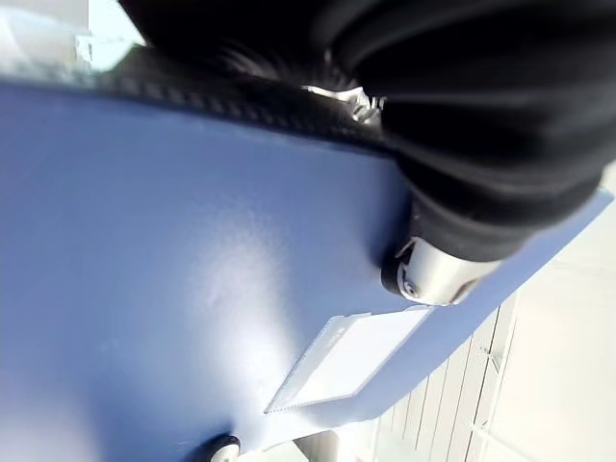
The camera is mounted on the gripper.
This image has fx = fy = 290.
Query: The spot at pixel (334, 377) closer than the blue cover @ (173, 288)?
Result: No.
